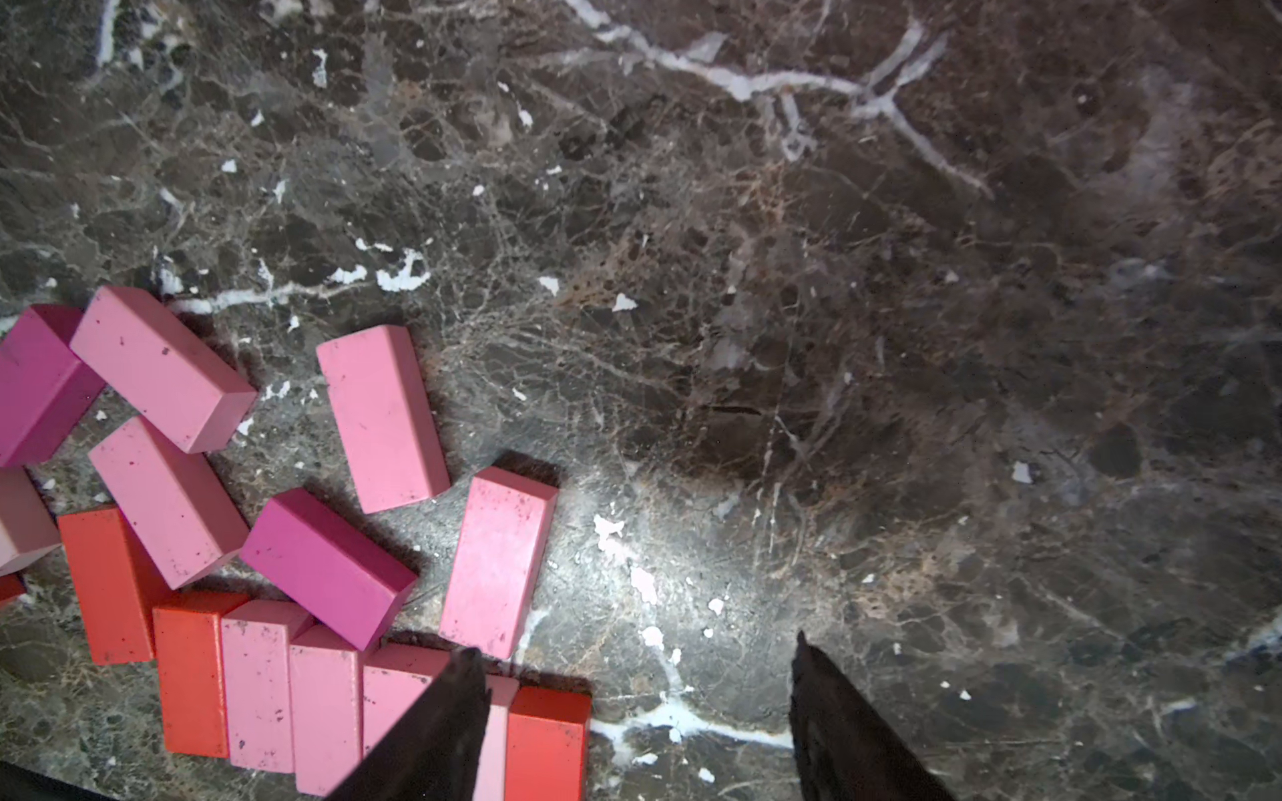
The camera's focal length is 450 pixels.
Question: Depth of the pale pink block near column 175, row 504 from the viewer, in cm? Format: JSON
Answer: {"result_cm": 17.5}

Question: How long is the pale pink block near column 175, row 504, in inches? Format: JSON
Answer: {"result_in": 2.5}

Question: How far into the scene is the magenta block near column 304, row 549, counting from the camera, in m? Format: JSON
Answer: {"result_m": 0.172}

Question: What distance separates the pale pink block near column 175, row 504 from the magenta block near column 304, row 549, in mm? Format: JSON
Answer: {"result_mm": 55}

